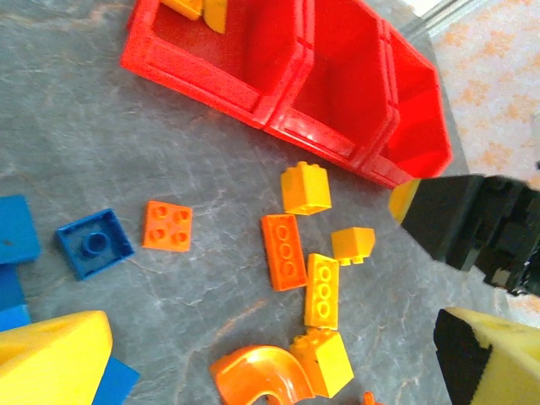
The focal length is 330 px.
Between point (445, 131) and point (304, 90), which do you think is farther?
point (445, 131)

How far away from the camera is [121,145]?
236 mm

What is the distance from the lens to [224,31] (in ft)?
1.063

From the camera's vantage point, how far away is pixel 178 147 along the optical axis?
0.264 meters

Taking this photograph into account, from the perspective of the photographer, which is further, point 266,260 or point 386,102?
point 386,102

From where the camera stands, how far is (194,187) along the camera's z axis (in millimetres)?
263

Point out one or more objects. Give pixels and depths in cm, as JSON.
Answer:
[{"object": "orange arch", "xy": [254, 375], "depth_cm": 24.0}]

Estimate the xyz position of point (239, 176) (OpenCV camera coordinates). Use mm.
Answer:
(-23, -23, 293)

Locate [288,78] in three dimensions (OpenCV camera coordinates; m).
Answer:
(0.018, -0.101, 0.267)

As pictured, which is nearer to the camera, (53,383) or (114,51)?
(53,383)

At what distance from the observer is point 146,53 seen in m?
0.223

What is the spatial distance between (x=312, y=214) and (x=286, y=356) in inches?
5.48

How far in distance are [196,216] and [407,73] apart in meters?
0.349

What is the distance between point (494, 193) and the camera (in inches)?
7.92

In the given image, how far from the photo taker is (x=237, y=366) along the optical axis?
234 mm

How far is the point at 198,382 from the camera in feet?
0.739

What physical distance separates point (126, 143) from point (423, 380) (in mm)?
399

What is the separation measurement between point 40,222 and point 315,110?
29.2 centimetres
